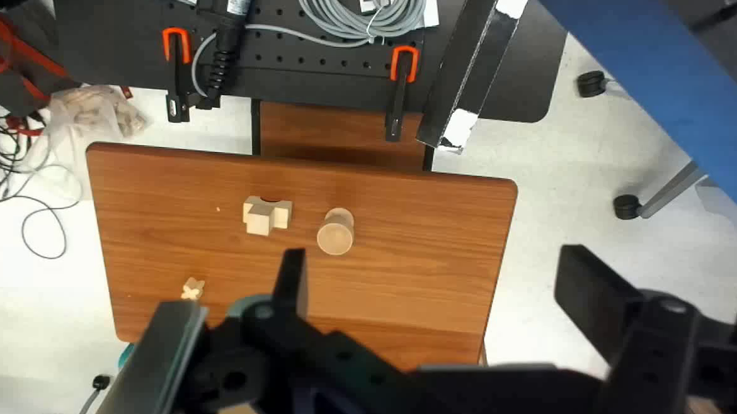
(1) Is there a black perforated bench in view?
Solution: Yep.
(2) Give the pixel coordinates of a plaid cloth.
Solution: I don't see any plaid cloth in this image.
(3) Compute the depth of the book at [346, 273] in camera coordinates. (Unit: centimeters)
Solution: I can't see the book here.
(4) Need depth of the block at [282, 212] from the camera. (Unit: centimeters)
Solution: 60.7 centimetres or so.
